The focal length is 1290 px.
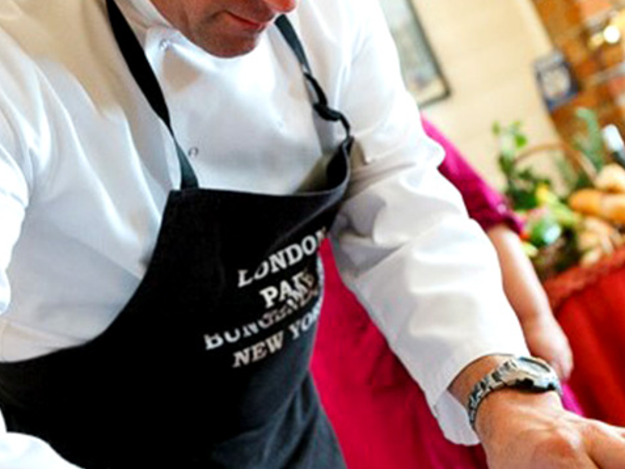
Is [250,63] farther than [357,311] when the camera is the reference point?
No

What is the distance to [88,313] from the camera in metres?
1.29

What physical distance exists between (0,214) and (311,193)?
0.38 m

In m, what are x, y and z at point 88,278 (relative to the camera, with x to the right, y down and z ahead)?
(-0.22, 0.04, 1.27)

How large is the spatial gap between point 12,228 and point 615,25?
4.21 metres

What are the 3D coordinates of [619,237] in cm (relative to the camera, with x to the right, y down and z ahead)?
(84, 1, 351)

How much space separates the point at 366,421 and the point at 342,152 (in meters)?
1.23

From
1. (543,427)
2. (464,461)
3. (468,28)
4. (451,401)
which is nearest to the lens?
(543,427)

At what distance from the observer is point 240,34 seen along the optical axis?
1175 mm

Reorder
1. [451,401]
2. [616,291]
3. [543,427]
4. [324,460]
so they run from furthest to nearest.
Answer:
[616,291] → [324,460] → [451,401] → [543,427]

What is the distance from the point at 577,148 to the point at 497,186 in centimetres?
189

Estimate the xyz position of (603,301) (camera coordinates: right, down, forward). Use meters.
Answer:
(0.78, 0.18, 3.41)

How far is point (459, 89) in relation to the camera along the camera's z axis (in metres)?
5.81

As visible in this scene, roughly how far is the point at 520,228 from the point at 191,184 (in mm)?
1272

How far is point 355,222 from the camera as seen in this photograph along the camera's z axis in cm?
145

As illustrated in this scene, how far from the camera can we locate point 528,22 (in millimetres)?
5743

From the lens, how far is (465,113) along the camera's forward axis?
5822 mm

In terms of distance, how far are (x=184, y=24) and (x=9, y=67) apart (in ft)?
0.53

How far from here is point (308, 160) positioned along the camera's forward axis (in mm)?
1408

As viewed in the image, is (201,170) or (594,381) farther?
(594,381)

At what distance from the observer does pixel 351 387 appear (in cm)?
254

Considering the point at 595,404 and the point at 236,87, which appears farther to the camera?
the point at 595,404

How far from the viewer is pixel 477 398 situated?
1.12m
